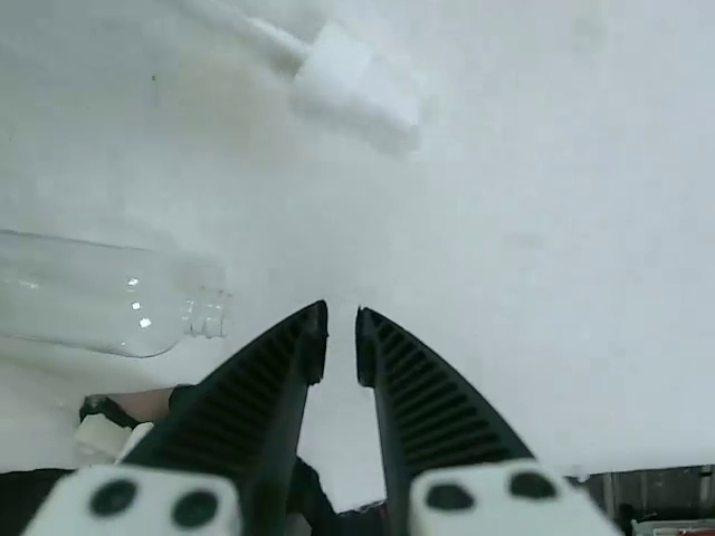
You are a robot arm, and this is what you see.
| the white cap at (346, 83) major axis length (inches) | 1.7 |
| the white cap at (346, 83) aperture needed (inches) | 1.0 |
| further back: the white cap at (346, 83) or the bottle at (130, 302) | bottle |
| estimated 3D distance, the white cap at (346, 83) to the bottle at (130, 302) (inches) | 5.4 |
